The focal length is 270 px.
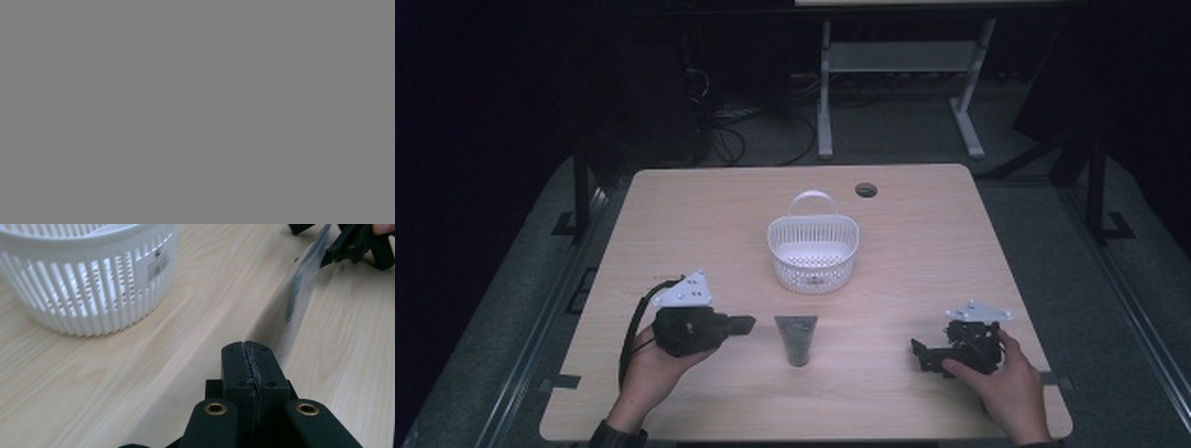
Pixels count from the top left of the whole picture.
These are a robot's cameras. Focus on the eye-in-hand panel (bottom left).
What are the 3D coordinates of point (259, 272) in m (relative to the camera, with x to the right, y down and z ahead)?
(0.079, -0.079, 0.339)

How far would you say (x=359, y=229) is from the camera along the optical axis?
29.5 centimetres

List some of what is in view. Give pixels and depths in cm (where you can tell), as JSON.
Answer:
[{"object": "tube", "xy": [306, 271]}, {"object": "basket", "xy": [81, 265], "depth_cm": 18.7}]

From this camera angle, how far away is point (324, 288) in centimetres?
33.0

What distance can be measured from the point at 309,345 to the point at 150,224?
0.184 meters

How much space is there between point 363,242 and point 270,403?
0.297 metres

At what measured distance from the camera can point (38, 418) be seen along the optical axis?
0.656ft

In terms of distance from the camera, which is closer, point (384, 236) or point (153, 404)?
point (153, 404)

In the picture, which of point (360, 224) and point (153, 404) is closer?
point (153, 404)

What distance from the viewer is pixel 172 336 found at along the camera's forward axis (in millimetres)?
259

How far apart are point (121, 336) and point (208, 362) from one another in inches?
3.24

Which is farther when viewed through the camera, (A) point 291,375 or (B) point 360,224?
(B) point 360,224

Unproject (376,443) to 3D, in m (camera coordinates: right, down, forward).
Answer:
(0.146, 0.087, 0.206)

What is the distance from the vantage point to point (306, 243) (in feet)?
1.298

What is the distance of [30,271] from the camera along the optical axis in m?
0.188

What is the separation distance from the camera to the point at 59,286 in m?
0.197

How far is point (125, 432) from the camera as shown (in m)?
0.198

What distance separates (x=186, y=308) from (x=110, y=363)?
9.4cm
